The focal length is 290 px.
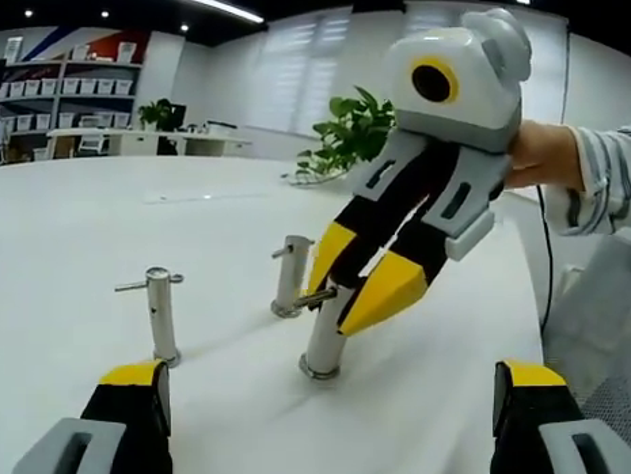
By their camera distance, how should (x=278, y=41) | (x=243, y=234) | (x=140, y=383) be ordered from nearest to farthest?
(x=140, y=383), (x=243, y=234), (x=278, y=41)

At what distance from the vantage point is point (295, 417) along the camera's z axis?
5.43 inches

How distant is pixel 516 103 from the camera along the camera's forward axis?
12.0 centimetres

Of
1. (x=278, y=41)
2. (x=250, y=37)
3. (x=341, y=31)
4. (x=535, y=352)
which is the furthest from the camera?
(x=250, y=37)

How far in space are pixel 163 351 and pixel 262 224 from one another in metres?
0.307

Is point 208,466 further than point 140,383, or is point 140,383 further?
point 208,466

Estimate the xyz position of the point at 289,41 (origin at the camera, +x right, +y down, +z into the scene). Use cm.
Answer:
(-39.4, -277.0, 339.7)

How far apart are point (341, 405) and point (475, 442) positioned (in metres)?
0.093

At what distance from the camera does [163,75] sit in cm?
407.7

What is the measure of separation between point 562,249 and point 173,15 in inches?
246.16

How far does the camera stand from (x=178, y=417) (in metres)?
0.117

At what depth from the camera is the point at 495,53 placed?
10.4cm

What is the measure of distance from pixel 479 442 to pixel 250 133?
433.4 centimetres

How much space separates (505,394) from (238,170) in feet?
3.023

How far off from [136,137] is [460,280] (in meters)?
2.933

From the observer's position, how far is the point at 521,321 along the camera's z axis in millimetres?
293

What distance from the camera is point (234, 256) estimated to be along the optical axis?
317 millimetres

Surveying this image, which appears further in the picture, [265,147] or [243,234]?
[265,147]

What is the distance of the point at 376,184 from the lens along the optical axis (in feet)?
0.549

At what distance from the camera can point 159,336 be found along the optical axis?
14.1 cm

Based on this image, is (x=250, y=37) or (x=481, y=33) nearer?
(x=481, y=33)

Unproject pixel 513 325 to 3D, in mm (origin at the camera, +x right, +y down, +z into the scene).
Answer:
(242, 108, 280)

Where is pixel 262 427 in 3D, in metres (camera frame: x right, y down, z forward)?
(-0.029, 0.101, 0.127)
